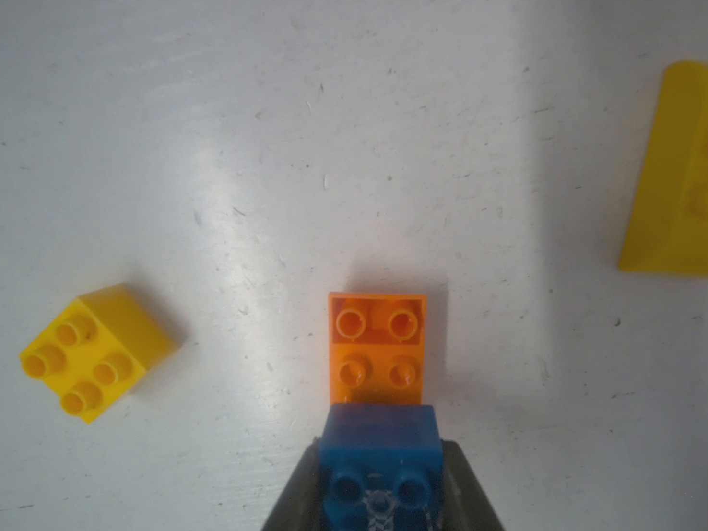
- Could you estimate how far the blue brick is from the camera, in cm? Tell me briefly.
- Depth: 7.9 centimeters.
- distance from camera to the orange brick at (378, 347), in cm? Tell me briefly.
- Estimated at 10.2 centimeters.
